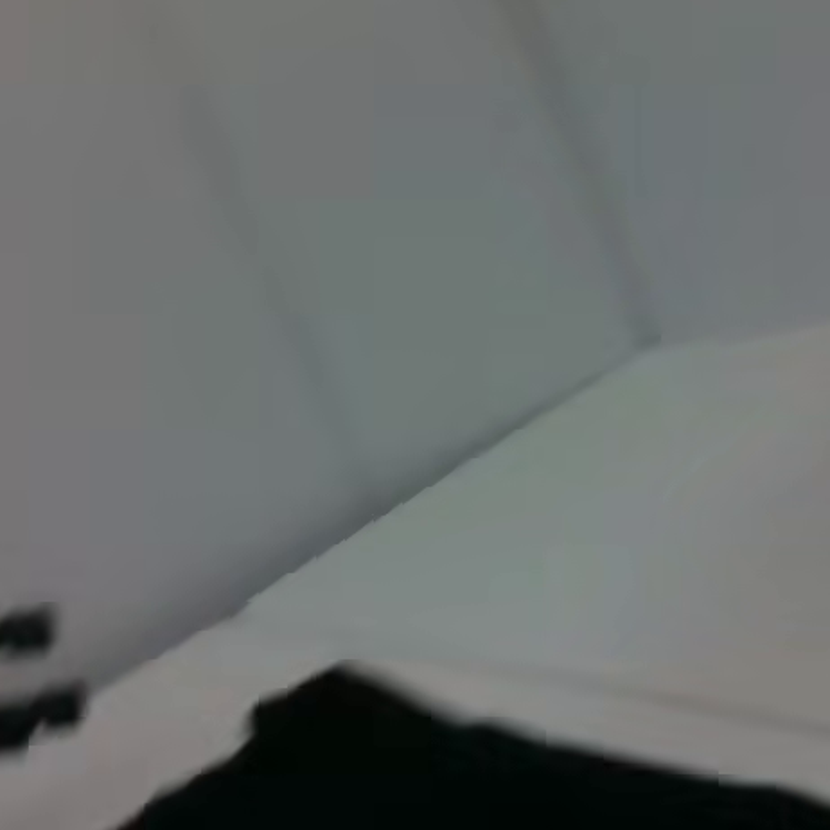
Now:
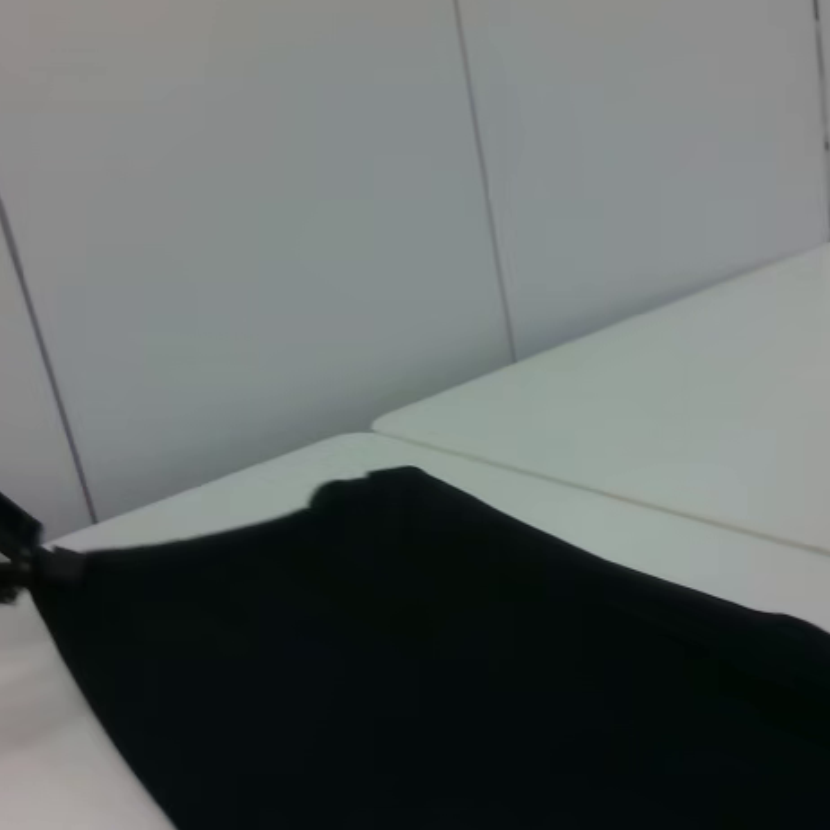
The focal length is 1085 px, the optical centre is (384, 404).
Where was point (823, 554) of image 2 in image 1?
[688, 710]
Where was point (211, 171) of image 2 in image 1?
[38, 386]
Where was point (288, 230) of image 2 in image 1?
[129, 429]
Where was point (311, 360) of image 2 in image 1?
[174, 554]
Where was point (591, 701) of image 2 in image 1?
out of view
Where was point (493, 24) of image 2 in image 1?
[304, 197]
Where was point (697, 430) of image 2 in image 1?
[560, 575]
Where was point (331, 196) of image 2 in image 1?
[169, 388]
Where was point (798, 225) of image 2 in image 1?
[632, 333]
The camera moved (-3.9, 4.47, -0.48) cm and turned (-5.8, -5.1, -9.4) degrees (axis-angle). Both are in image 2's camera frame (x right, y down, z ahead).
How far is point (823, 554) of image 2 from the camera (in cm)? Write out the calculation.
Same point in image 1: (688, 710)
Lens distortion: small
With the camera's turn undone = (688, 710) rotated by (5.8, 5.1, 9.4) degrees = (739, 654)
Parallax in y = 654 - 554 = 100 px
Pixels from centre = 654 - 404 = 250 px
Depth = (focal length * move down - pixels from centre * move ahead) / parallax = (1085 * 4.47 - 250 * (-0.48)) / 100 = (4849.95 - (-120)) / 100 = 4969.95 / 100 = 49.7 cm
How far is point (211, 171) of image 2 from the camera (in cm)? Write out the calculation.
Same point in image 1: (38, 386)
Lens distortion: small
With the camera's turn undone = (38, 386) rotated by (5.8, 5.1, 9.4) degrees = (155, 230)
Parallax in y = 230 - 171 = 59 px
Pixels from centre = 230 - 404 = -174 px
Depth = (focal length * move down - pixels from centre * move ahead) / parallax = (1085 * 4.47 - (-174) * (-0.48)) / 59 = (4849.95 - 83.52) / 59 = 4766.43 / 59 = 80.8 cm
